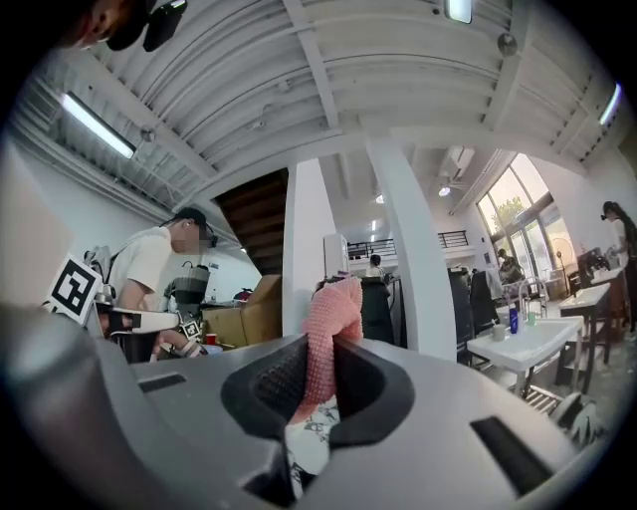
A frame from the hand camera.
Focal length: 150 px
1. In terms of distance from the camera, does pixel x=313, y=321 exceed the white pillar at x=410, y=268?
No.
2. Camera-to-pink knitted cloth at x=325, y=328 range, in cm?
10 cm.
3. In three-dimensional space, how far apart are the white pillar at x=410, y=268 and the pink knitted cloth at x=325, y=328, in cm?
77 cm.
4. Please compare pixel x=418, y=197 and pixel x=386, y=231 and say which is nearer to the camera.
Pixel x=418, y=197.
